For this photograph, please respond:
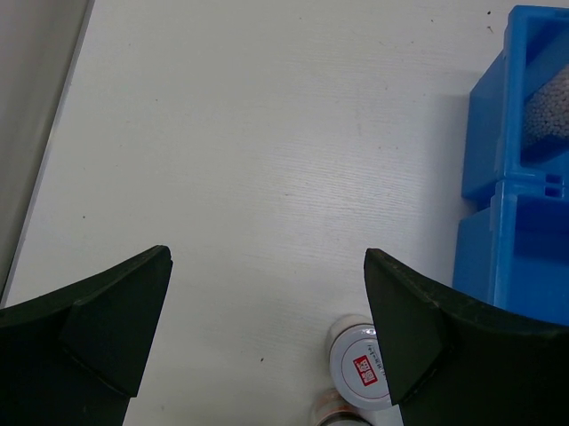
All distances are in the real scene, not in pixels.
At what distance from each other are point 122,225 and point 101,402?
339mm

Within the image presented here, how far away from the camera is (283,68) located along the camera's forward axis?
41.9 centimetres

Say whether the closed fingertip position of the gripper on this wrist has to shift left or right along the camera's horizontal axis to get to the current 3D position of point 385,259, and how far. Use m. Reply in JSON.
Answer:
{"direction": "right", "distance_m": 0.044}

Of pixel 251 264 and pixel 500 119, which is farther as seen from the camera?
pixel 251 264

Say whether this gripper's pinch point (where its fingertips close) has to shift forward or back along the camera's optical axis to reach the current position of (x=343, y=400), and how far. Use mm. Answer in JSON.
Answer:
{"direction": "forward", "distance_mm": 153}

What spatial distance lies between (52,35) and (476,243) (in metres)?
0.575

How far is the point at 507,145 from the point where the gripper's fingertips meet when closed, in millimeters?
229

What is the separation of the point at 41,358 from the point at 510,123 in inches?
12.66

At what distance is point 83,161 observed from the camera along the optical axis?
0.425 meters

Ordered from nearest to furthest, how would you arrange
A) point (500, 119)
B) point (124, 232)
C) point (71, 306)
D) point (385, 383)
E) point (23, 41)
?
point (71, 306) < point (385, 383) < point (500, 119) < point (124, 232) < point (23, 41)

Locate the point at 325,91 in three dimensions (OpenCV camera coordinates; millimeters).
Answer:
(56, -146, 408)

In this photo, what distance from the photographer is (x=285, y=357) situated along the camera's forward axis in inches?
14.16

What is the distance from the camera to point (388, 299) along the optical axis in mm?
115

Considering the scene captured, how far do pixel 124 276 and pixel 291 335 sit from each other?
0.282 meters

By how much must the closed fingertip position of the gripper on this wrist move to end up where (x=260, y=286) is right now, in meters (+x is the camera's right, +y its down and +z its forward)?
(-0.013, 0.058, 0.226)

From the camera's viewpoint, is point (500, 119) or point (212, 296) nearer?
point (500, 119)

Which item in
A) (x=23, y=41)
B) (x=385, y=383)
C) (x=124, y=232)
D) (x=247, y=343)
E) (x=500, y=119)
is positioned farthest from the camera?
(x=23, y=41)

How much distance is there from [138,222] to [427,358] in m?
0.376

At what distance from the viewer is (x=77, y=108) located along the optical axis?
17.34 inches

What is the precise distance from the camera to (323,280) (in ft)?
1.213

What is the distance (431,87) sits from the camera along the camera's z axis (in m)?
0.396

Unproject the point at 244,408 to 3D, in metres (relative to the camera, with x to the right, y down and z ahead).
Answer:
(-0.034, 0.197, 0.355)

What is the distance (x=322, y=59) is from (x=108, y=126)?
10.83 inches

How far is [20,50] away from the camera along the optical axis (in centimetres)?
42.8

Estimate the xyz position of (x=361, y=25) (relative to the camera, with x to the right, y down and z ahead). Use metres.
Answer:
(0.101, -0.231, 0.419)

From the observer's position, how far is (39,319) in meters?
0.072

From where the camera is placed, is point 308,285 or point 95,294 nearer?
point 95,294
